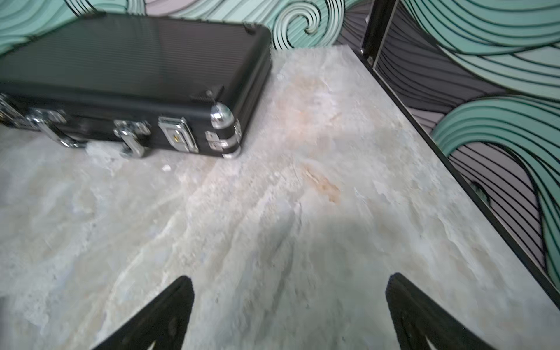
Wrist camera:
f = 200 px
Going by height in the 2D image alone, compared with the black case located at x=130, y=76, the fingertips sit lower.
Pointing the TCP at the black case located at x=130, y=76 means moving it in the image up.
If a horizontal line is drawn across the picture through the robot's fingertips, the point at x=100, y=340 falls below it.
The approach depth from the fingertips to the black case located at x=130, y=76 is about 167 millimetres.
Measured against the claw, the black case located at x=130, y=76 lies left.
